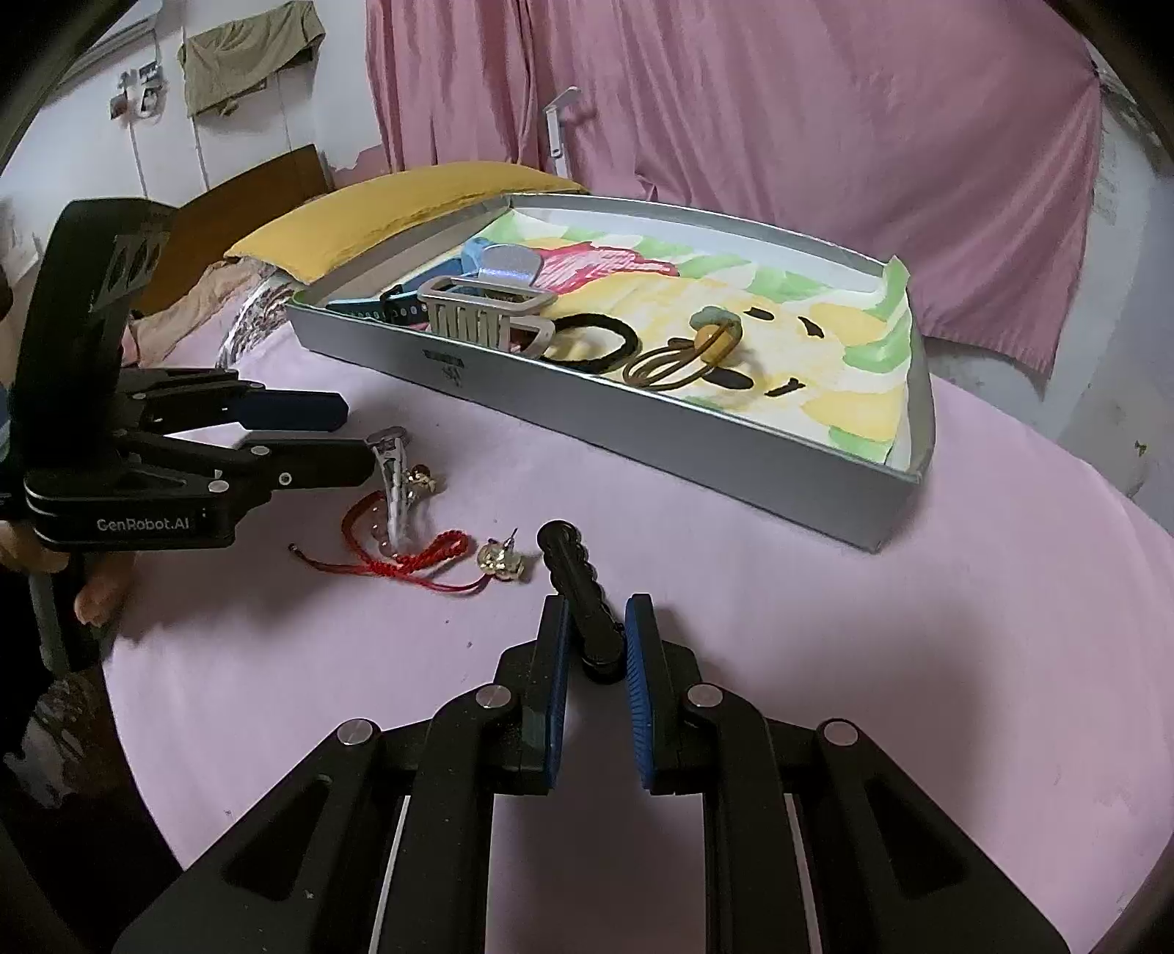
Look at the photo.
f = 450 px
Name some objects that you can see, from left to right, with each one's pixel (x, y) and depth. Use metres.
1. yellow pillow: [318, 236]; 0.489 m
2. red braided bracelet: [450, 546]; 0.149 m
3. black hair tie: [630, 345]; 0.210 m
4. brown hair tie: [718, 330]; 0.195 m
5. gray box: [860, 503]; 0.125 m

